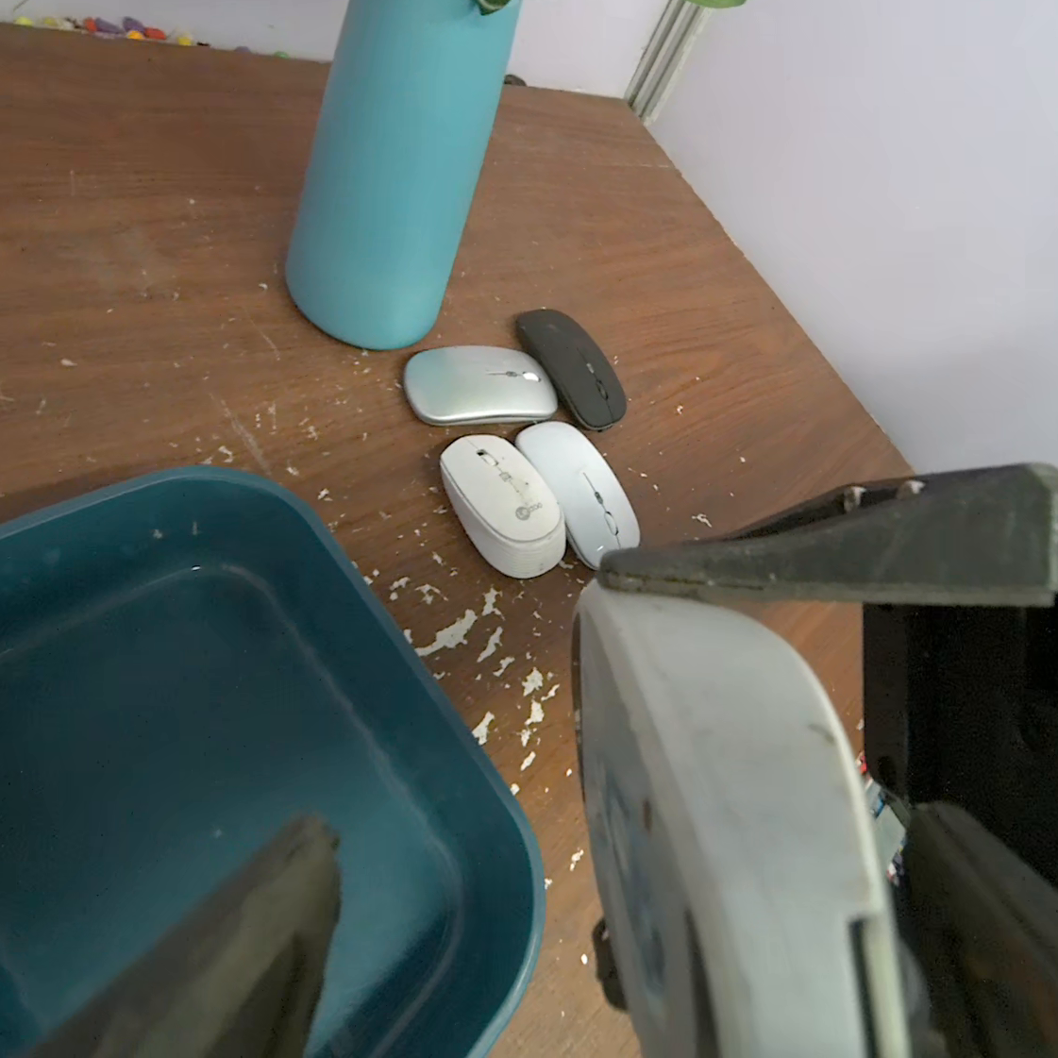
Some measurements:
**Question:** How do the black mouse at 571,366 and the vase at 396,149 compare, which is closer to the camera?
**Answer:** The closer one is the vase.

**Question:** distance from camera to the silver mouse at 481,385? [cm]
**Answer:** The silver mouse at 481,385 sits about 43.0 cm away.

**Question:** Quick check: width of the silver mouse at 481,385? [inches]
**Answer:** I'd put it at 2.1 in.

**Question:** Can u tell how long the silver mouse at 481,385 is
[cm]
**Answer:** It comes to about 10.4 cm.

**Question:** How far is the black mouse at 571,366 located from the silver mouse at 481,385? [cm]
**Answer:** That's roughly 8.1 cm.

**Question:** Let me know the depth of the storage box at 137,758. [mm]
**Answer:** Maybe 257 mm.

